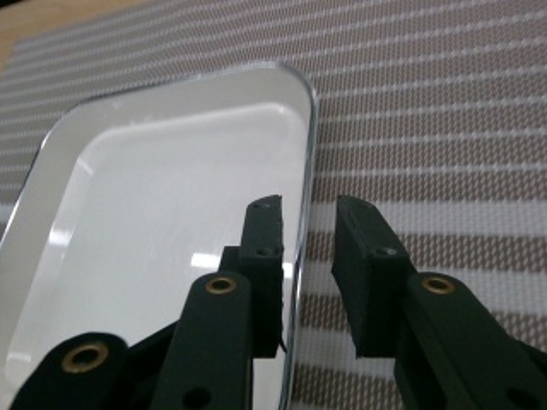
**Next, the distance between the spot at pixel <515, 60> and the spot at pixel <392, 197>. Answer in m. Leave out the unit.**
0.067

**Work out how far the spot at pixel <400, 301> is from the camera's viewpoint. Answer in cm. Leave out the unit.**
7.3

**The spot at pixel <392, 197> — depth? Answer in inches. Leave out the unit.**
5.1

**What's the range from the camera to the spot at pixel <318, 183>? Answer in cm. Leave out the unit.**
14.4

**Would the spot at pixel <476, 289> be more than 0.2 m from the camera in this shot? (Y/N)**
N

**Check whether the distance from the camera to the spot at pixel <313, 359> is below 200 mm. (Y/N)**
Y

